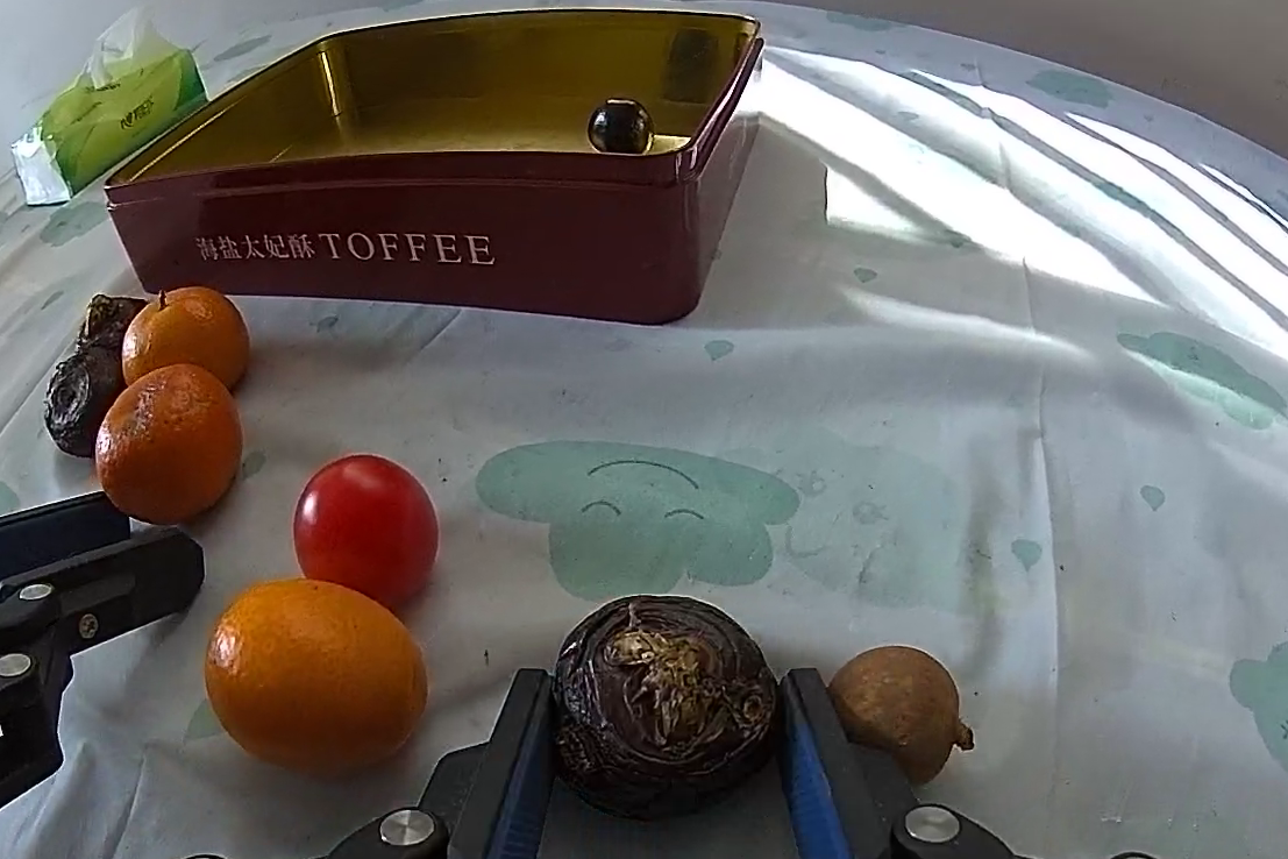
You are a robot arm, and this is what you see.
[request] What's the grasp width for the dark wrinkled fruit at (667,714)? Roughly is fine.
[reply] Around 3 centimetres across.
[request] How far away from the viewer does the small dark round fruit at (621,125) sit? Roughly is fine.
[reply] Approximately 25 centimetres.
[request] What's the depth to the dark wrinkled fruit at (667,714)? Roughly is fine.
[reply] About 10 centimetres.
